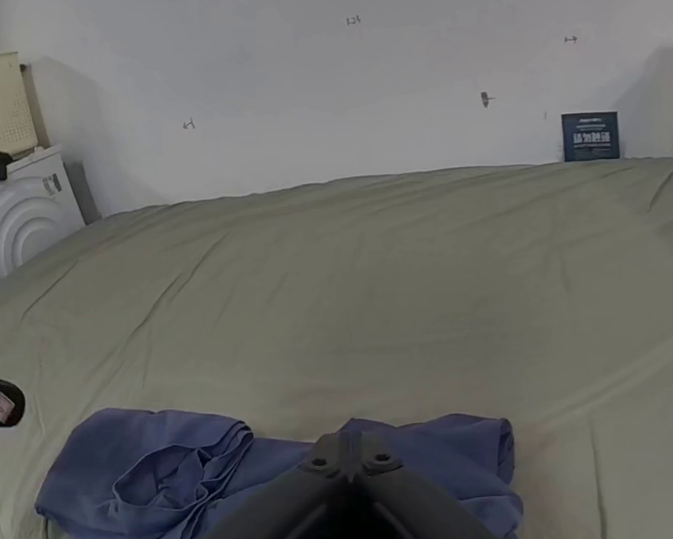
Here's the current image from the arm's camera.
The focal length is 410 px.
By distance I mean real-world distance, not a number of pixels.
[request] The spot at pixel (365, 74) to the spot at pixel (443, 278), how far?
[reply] 816 mm
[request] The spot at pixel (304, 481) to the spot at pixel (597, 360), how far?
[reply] 392 mm
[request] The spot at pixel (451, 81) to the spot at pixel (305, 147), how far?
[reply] 498 mm
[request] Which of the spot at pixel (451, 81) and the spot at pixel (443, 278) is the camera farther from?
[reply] the spot at pixel (451, 81)
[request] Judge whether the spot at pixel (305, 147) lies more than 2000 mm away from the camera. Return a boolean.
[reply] false
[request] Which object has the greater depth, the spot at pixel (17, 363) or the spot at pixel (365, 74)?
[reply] the spot at pixel (365, 74)
